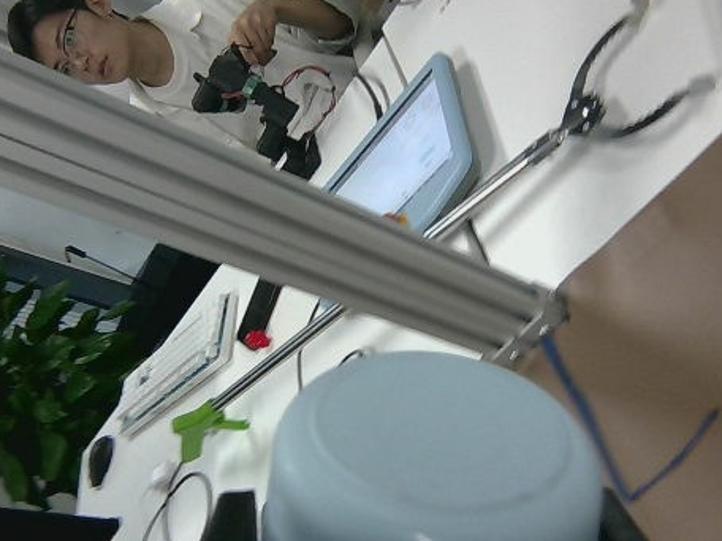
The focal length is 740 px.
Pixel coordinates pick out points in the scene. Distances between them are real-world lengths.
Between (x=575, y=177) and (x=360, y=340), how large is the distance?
1.122 ft

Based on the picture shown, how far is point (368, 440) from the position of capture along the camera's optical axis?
0.397 feet

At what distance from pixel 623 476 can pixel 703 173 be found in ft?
0.679

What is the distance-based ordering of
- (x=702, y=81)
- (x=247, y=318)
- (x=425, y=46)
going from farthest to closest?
1. (x=247, y=318)
2. (x=425, y=46)
3. (x=702, y=81)

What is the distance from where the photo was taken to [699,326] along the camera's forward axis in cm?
46.1

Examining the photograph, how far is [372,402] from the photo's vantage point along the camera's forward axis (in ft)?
0.428

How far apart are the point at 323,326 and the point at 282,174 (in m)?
0.458

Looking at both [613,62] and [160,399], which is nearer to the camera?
[613,62]

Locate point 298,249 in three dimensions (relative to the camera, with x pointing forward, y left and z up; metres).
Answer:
(0.450, 0.038, 0.013)

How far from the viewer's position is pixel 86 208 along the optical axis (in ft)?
1.313

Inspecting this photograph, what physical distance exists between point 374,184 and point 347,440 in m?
0.832

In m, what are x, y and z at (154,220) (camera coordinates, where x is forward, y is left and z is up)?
(0.414, 0.116, 0.028)

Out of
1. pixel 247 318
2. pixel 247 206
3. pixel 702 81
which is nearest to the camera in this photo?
pixel 247 206

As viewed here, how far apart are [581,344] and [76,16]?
1.142 m

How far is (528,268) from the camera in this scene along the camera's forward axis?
711 millimetres

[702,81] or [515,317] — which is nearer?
[515,317]

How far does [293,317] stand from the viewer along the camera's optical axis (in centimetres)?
107.9

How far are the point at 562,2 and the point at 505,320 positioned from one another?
43.1 cm

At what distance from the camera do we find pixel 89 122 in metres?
0.370

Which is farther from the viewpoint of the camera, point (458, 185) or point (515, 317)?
point (458, 185)

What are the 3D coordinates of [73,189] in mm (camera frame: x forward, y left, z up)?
(392, 153, 44)

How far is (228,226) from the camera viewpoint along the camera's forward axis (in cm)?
42.8

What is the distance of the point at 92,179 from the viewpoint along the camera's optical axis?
0.389 m
